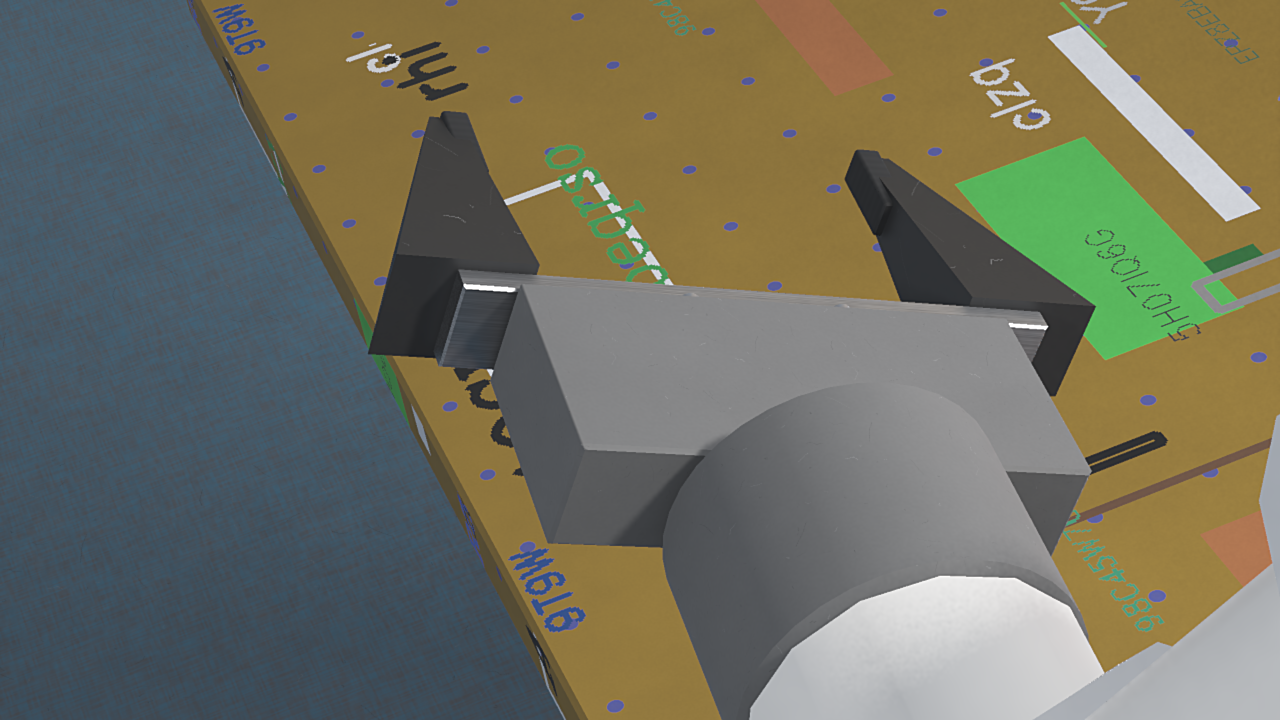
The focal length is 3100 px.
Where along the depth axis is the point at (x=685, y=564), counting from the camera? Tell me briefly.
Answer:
Roughly 0.580 m from the viewpoint.
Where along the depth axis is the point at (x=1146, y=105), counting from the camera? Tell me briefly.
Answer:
Roughly 1.185 m from the viewpoint.
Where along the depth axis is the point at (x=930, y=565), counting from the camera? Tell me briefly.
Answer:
Roughly 0.543 m from the viewpoint.
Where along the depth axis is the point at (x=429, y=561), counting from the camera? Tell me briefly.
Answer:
Roughly 2.310 m from the viewpoint.
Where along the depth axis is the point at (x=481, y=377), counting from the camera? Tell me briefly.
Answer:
Roughly 1.122 m from the viewpoint.
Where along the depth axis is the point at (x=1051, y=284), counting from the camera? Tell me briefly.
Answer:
Roughly 0.672 m from the viewpoint.
